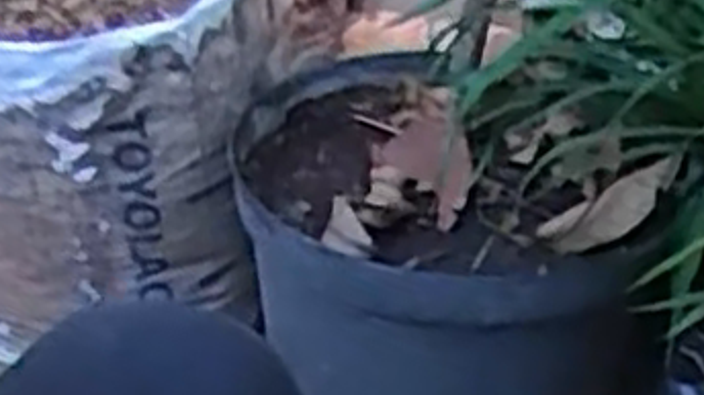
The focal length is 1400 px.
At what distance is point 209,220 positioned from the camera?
41.14 inches

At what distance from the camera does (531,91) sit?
36.57 inches

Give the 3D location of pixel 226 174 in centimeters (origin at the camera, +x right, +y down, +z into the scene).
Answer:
(-9.1, -1.6, 103.0)

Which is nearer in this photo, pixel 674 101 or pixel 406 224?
pixel 674 101

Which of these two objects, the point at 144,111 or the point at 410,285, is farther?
the point at 144,111

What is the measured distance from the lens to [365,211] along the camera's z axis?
0.985 m

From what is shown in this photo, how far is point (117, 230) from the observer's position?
102.8 cm

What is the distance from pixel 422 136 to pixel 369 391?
217mm

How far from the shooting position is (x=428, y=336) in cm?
91.7

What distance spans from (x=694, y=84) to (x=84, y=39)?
39.5 cm

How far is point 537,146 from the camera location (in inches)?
39.82

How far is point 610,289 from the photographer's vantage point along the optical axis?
2.902ft

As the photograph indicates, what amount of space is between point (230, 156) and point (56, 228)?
0.134m

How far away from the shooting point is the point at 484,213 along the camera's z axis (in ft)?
3.379

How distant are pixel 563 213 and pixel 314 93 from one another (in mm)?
233

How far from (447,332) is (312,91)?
275mm

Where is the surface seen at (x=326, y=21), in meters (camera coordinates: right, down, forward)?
(-0.025, -0.178, 1.443)

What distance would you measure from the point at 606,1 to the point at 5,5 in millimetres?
428

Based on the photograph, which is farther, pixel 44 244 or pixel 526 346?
pixel 44 244

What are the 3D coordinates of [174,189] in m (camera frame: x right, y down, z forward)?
(-0.127, -0.005, 1.024)

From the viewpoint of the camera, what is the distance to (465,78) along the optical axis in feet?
3.131
